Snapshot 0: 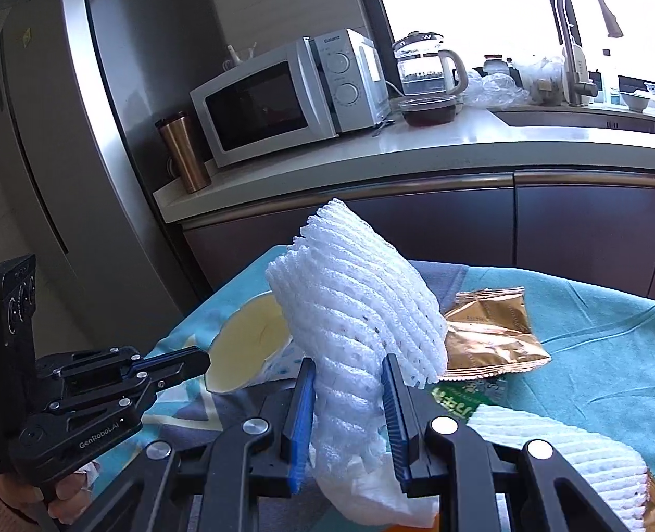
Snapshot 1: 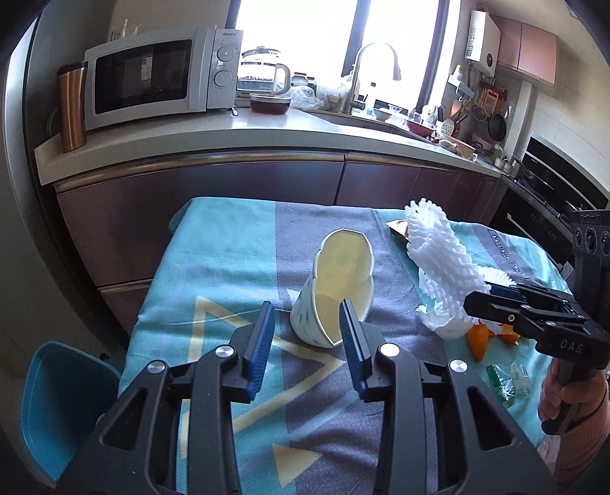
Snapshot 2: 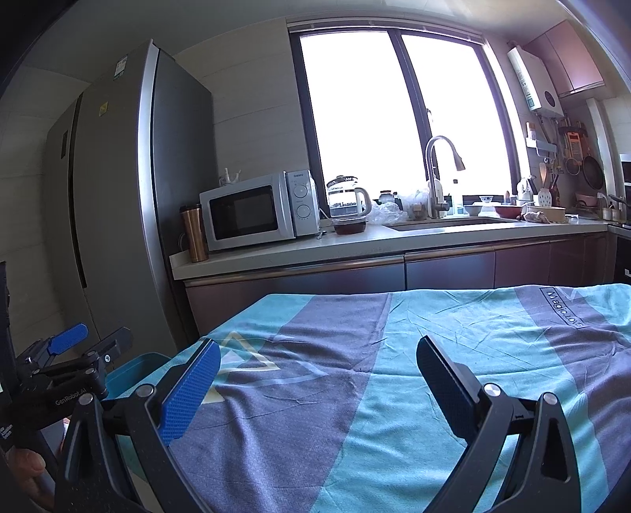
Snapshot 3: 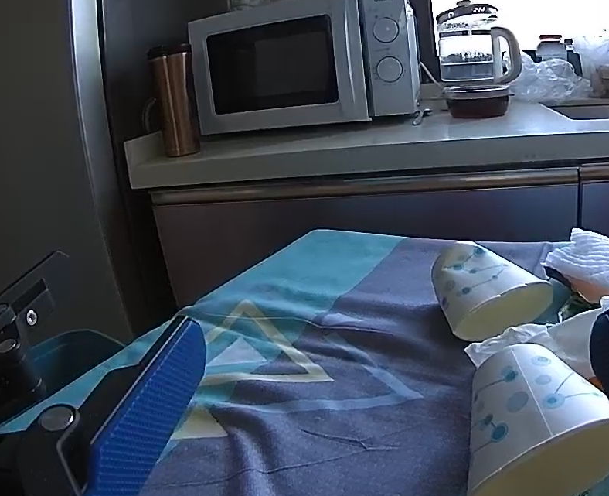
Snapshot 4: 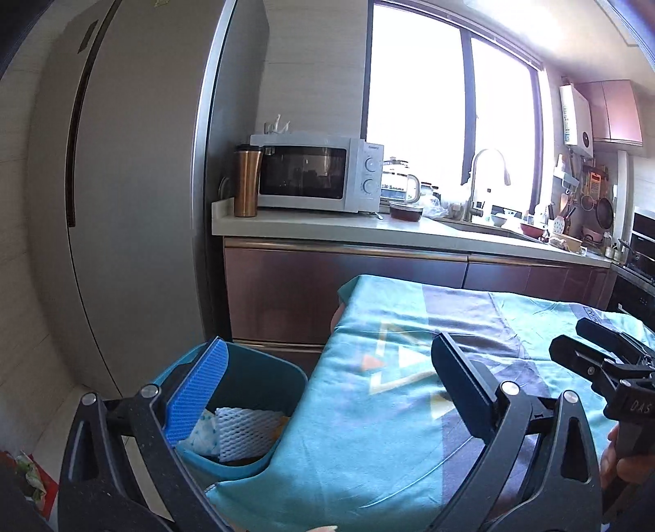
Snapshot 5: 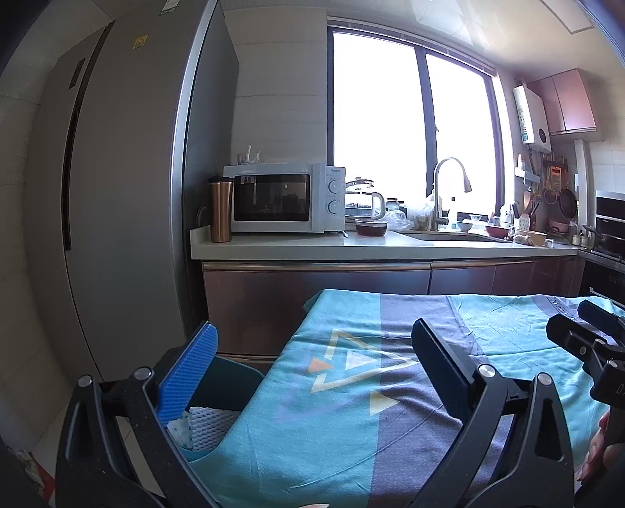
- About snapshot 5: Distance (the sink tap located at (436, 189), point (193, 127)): 47.0 inches
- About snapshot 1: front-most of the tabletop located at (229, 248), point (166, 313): point (166, 313)
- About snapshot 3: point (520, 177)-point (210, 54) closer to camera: point (520, 177)
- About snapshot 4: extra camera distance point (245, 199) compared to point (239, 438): 14.9 inches
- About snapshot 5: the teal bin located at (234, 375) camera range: 13.5 inches
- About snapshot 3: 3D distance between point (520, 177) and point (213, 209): 19.5 inches
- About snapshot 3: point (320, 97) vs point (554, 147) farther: point (320, 97)
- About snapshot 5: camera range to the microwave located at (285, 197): 32.4 inches
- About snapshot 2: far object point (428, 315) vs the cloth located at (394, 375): point (428, 315)
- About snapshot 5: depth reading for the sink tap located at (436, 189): 46.2 inches
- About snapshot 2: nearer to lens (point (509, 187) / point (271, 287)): point (271, 287)
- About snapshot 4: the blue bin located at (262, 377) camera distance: 13.4 inches
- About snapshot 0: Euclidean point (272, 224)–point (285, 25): 30.4 inches
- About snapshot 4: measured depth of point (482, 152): 39.6 inches
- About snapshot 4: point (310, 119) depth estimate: 40.4 inches
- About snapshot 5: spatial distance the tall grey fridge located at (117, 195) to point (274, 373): 24.8 inches
